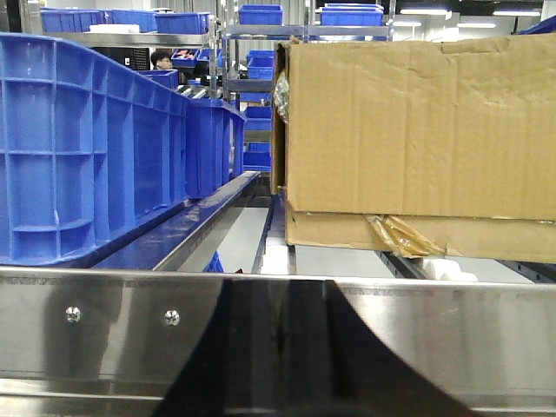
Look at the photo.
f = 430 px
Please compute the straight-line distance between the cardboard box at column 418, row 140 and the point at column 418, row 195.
5.0 cm

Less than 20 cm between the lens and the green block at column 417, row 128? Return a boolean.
not in view

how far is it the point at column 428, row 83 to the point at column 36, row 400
37.5 cm

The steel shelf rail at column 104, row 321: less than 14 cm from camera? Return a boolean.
false

